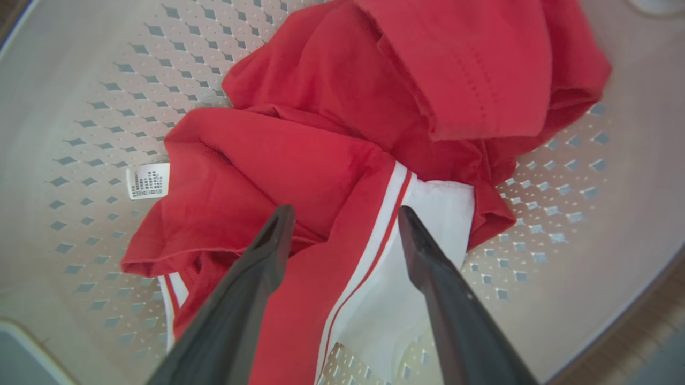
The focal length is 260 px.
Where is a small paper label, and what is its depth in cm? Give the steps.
Position in the image: (147, 181)
Edge pixels: (147, 164), (150, 198)
Size in pixels = sqrt((150 - 147)^2 + (198 - 164)^2) = 34 px
True size ≈ 2.8 cm
Distance = focal length * true size / size in pixels = 260 * 2.8 / 34 = 21.4 cm
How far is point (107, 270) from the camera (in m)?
0.169
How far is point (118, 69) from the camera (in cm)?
14.0
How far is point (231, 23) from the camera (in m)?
0.167
